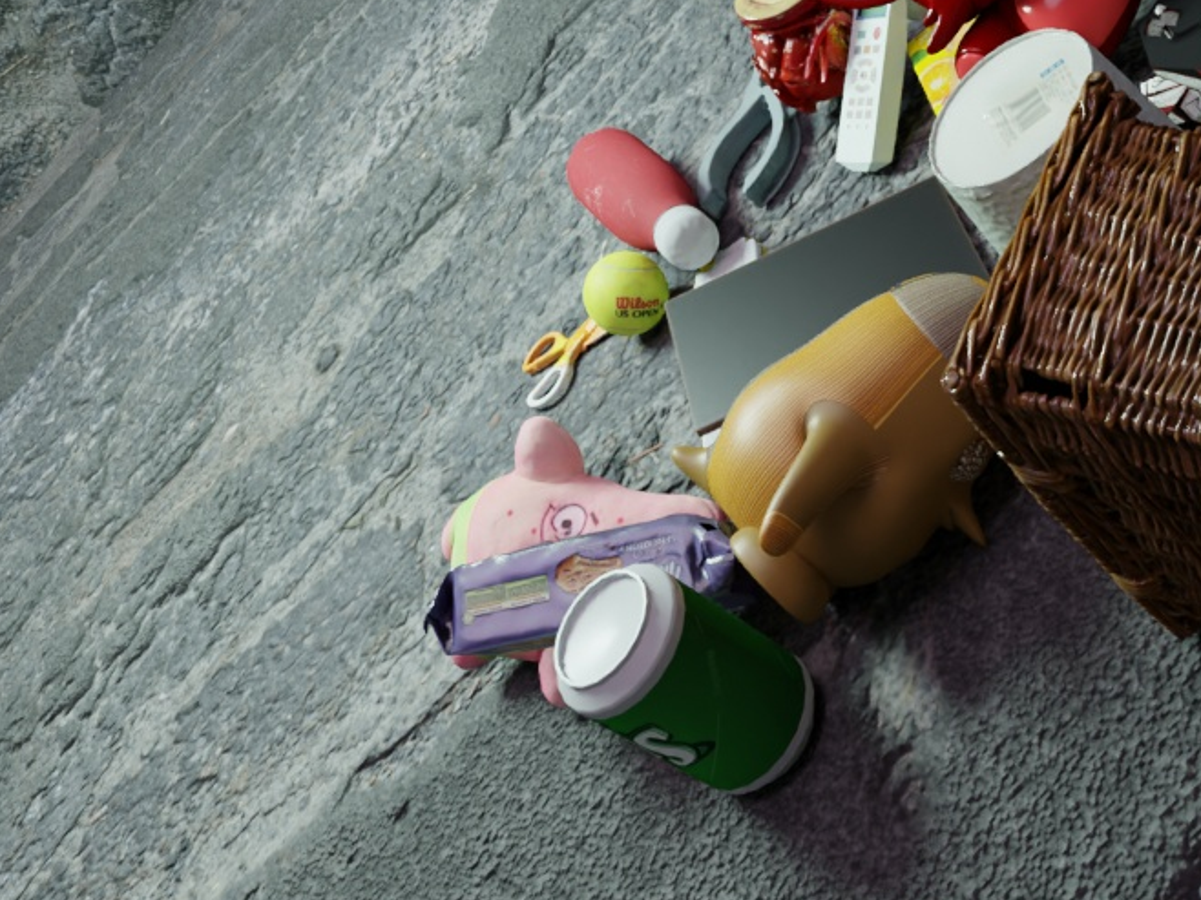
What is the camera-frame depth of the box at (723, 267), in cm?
117.4
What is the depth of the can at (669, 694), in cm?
93.0
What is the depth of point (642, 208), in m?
1.284
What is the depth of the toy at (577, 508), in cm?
111.6
